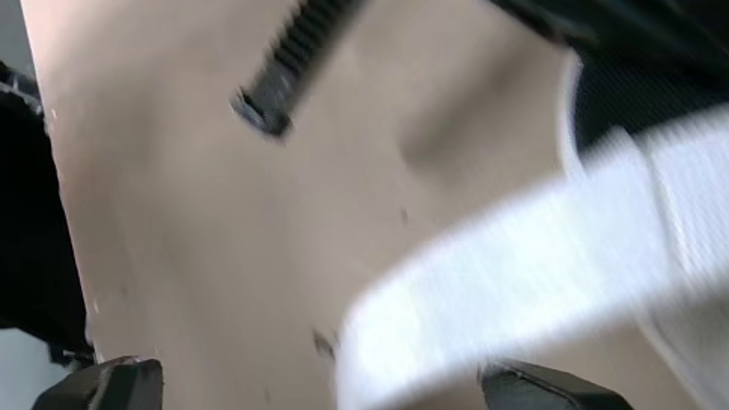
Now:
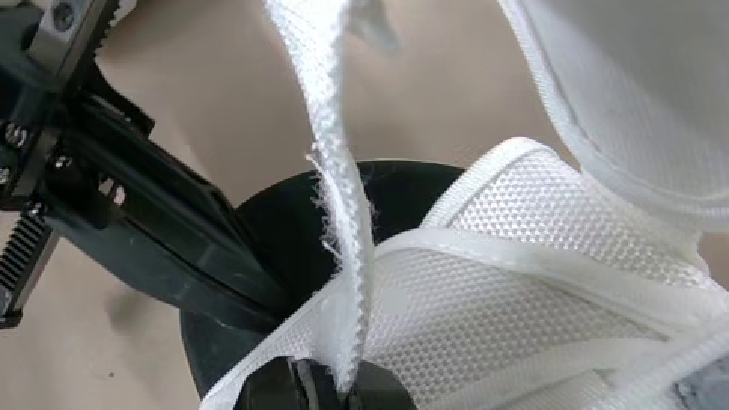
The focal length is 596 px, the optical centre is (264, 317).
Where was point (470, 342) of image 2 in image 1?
out of view
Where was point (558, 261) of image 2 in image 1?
out of view
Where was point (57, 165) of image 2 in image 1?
out of view
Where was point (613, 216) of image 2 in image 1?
out of view
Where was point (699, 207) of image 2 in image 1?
out of view
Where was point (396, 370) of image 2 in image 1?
out of view
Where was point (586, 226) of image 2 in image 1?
out of view
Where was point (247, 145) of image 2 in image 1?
out of view
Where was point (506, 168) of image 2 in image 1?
out of view
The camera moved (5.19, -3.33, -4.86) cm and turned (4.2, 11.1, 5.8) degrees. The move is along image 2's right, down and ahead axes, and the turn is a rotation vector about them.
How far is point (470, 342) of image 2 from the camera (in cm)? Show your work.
In image 1: out of view, so can't triangulate
Depth by eye: about 11.1 cm
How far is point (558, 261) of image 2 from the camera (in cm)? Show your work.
In image 1: out of view, so can't triangulate
Depth by eye: about 11.4 cm
